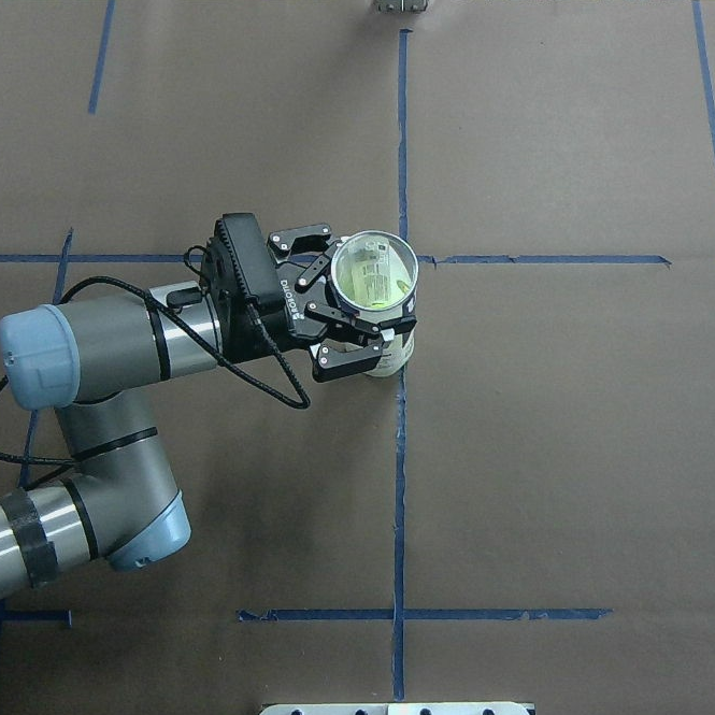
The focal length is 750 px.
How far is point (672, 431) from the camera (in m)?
0.823
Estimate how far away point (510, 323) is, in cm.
86.8
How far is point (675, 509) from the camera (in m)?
0.796
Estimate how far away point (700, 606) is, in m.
0.763
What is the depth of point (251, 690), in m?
0.732
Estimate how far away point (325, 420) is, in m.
0.827
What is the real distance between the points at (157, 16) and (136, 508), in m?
0.706
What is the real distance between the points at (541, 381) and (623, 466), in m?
0.127
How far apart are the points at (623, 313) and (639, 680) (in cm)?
39.1
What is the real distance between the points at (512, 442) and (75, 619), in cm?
48.2
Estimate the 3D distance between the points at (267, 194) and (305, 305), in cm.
33.4
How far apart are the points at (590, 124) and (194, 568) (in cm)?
71.5
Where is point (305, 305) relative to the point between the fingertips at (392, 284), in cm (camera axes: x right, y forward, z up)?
-7.3, -5.2, -2.3
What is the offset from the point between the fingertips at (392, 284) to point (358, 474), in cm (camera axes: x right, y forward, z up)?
-4.1, 10.5, -19.5
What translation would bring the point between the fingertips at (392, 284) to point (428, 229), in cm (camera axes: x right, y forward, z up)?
3.6, 21.1, 8.5
